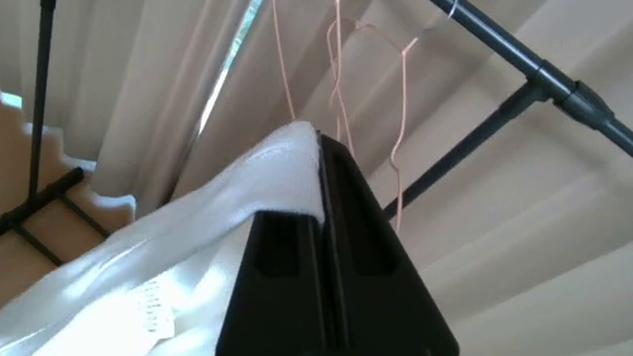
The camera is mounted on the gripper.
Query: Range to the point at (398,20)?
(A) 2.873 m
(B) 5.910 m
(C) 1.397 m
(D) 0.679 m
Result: (D) 0.679 m
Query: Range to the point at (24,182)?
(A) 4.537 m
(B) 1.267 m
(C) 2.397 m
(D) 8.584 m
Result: (B) 1.267 m
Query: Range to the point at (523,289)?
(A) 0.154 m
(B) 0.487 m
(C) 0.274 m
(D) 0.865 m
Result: (D) 0.865 m
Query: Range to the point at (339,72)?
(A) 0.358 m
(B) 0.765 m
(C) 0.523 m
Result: (B) 0.765 m
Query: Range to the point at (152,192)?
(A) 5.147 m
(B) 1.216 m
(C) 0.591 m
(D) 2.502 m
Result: (B) 1.216 m
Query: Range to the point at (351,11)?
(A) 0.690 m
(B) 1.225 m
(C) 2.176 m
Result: (A) 0.690 m
